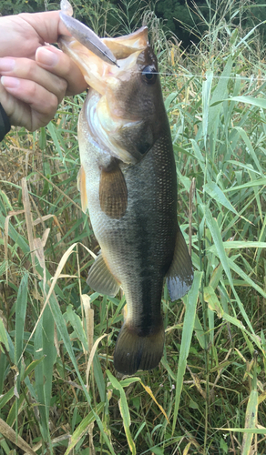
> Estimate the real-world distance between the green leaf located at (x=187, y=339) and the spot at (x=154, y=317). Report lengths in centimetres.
about 6 centimeters
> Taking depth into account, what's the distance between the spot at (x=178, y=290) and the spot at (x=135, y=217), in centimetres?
about 11 centimeters
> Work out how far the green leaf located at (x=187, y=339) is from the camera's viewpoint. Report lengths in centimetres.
about 64 centimeters
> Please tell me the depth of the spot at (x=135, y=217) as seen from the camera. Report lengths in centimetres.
about 63 centimeters
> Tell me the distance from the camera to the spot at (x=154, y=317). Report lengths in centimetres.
about 68 centimeters
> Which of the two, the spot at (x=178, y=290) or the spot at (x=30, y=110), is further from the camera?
the spot at (x=30, y=110)
